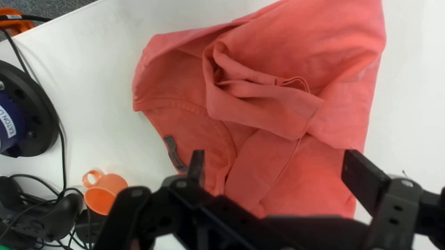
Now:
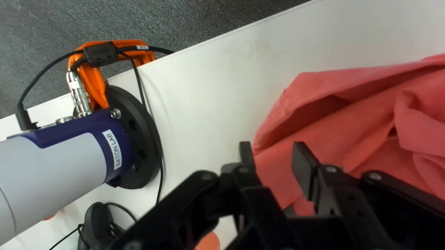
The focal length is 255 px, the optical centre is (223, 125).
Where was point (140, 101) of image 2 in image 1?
[22, 70]
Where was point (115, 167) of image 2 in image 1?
[9, 135]
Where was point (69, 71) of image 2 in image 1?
out of view
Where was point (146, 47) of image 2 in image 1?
[19, 16]
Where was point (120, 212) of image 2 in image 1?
[28, 181]
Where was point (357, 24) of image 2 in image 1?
out of view
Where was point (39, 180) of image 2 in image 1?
out of view
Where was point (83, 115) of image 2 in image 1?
out of view
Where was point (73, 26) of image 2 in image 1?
out of view
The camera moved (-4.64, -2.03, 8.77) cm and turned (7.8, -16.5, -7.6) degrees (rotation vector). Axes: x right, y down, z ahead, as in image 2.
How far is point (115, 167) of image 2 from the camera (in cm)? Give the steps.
In image 1: (9, 135)
Lens distortion: small
Corrected for the turn = (9, 135) rotated by (-7.8, 16.5, 7.6) degrees = (109, 146)
Shift in y = 146 − 167 = -21 px
Pixels from centre = 146 − 125 = 21 px
Depth = (focal length × move down − pixels from centre × move ahead) / shift = (255 × (-2.03) − 21 × 8.77) / (-21) = (-517.65 − 184.17) / (-21) = -701.82 / (-21) = 33.4 cm
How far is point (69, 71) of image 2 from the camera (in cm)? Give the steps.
In image 1: out of view, so can't triangulate
Depth by eye ≈ 33.0 cm
